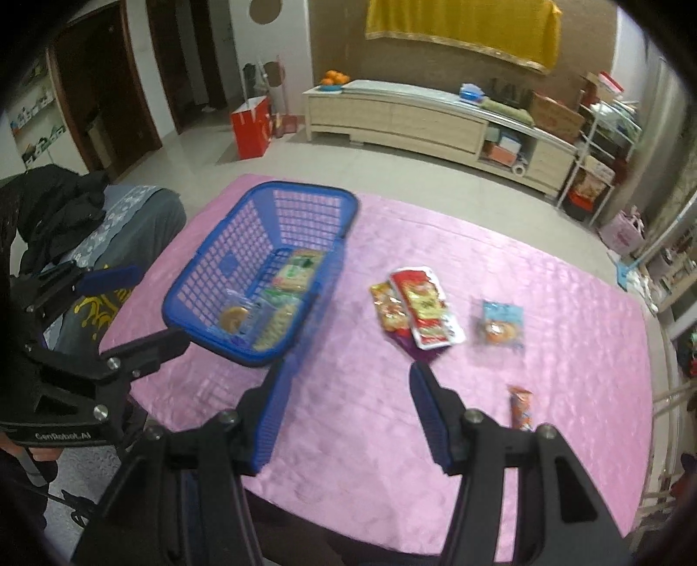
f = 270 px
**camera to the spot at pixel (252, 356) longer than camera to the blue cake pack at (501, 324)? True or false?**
False.

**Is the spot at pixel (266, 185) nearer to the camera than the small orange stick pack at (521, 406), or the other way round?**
The small orange stick pack at (521, 406).

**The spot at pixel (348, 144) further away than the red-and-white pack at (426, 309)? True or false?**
True.

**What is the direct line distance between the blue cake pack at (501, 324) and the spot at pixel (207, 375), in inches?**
17 in.

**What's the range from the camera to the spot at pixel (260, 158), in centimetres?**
150 cm.

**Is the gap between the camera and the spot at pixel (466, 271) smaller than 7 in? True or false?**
False.

